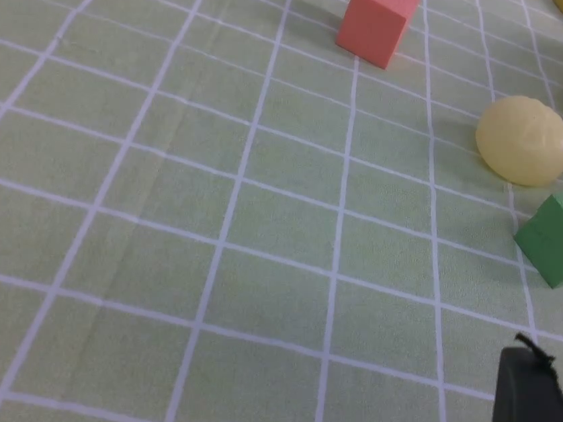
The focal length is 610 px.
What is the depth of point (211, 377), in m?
0.204
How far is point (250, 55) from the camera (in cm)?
33.1
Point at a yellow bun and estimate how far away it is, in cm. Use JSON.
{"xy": [521, 132], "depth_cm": 32.8}
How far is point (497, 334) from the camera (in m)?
0.266
